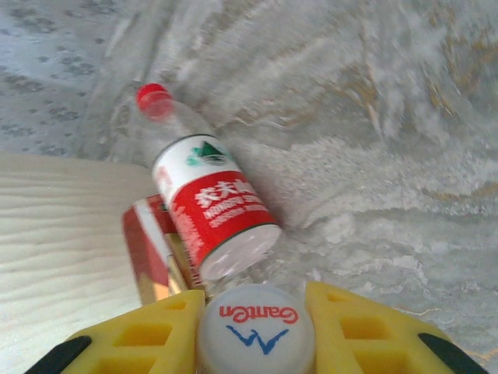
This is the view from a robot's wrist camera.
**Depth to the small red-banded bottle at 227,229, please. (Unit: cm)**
Seen from the camera, the small red-banded bottle at 227,229 lies at a depth of 19 cm.

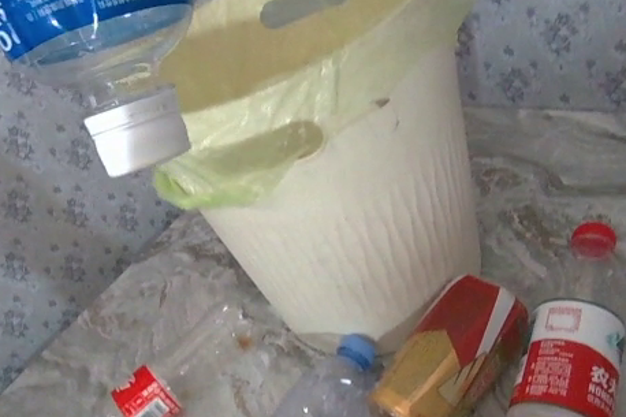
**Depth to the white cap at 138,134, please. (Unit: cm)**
Seen from the camera, the white cap at 138,134 lies at a depth of 17 cm.

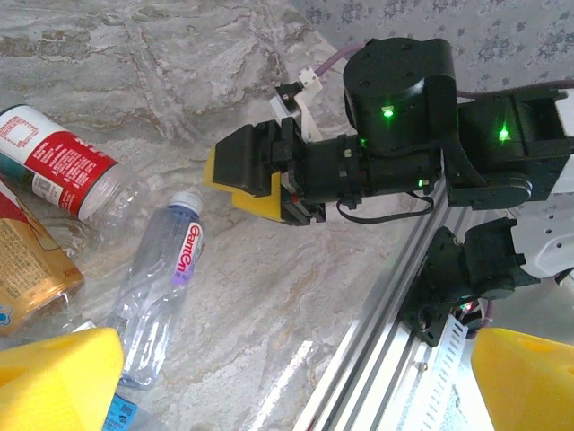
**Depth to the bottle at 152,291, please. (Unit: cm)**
Seen from the camera, the bottle at 152,291 lies at a depth of 32 cm.

